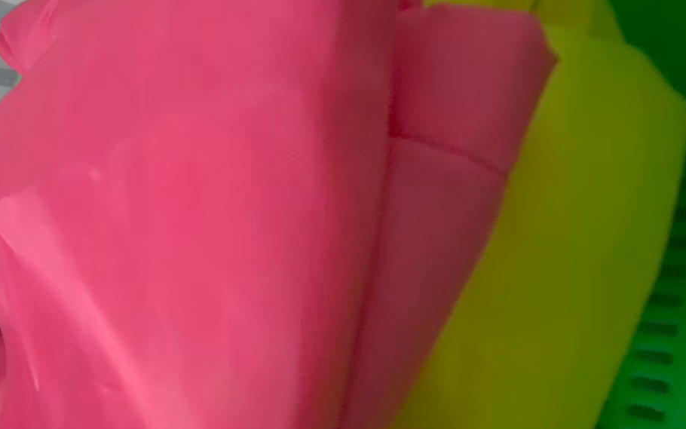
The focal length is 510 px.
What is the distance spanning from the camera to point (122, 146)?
0.10 meters

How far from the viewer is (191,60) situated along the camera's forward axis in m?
0.09

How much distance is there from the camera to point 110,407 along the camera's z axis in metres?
0.13

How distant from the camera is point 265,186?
0.08 meters

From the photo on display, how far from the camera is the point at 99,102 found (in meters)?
0.11

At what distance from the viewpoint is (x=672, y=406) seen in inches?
5.21

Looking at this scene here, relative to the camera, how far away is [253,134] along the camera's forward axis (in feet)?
0.27

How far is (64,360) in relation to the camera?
144mm
